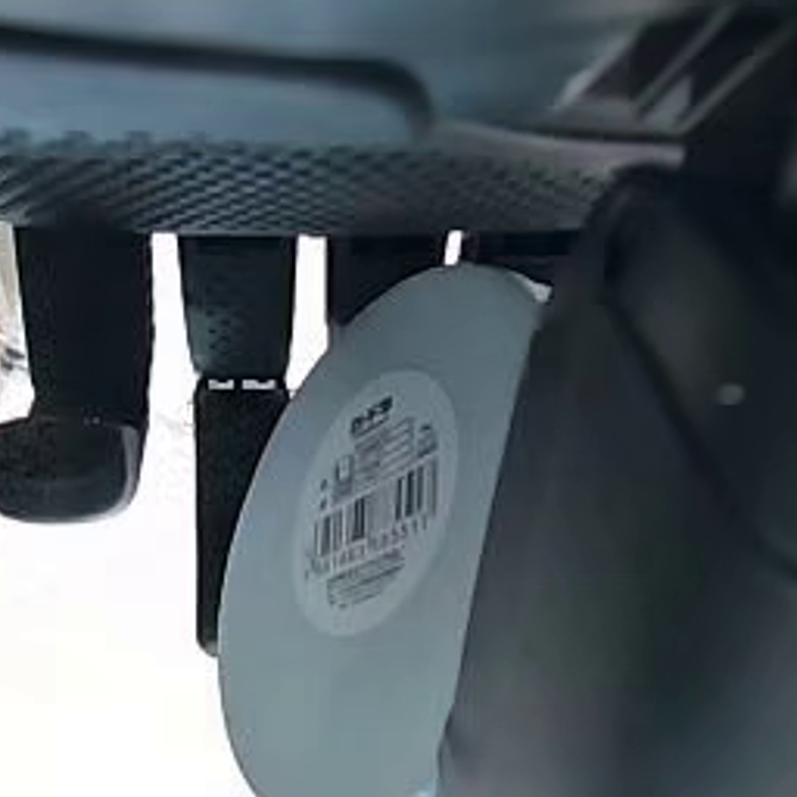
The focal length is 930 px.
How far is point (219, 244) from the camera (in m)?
0.141
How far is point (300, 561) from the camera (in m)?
0.113
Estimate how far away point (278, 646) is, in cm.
11.3
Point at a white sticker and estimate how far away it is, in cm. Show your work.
Position in the image: (384, 471)
Opposite edges: (337, 632), (416, 370)
Apparent size = √((416 − 337)² + (632 − 370)²) = 274 px
Real size ≈ 3.1 cm
Distance = focal length × real size ÷ apparent size = 930 × 3.1 ÷ 274 = 10.5 cm
